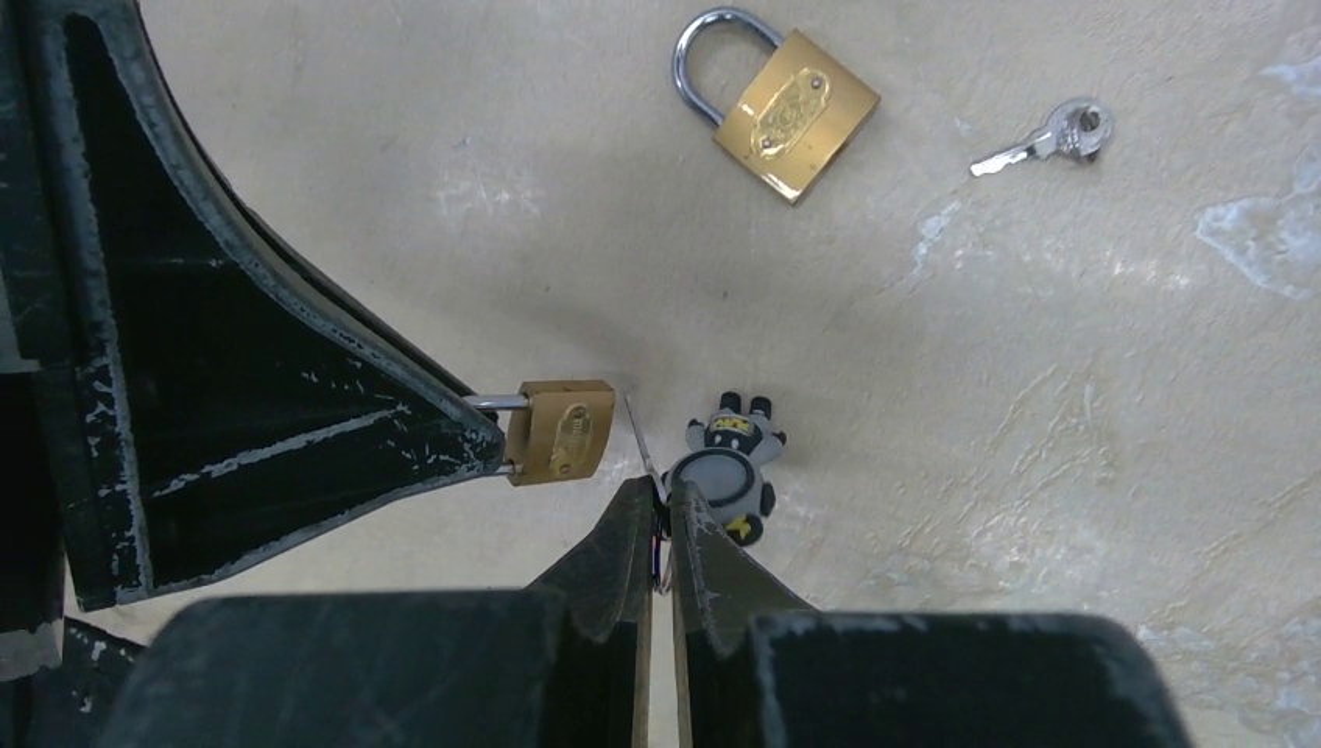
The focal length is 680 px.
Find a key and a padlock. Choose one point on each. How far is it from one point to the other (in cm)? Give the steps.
Key: pixel (1075, 131), depth ≈ 17.7 cm
Padlock: pixel (795, 117), depth ≈ 18.5 cm
Gap across the image ≈ 7.3 cm
Depth gap = 18.5 − 17.7 = 0.8 cm
Distance = √(gap across the image² + depth gap²) = √(7.3² + 0.8²) = 7.3 cm
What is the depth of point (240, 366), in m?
0.121
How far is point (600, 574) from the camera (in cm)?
9.0
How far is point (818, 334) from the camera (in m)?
0.204
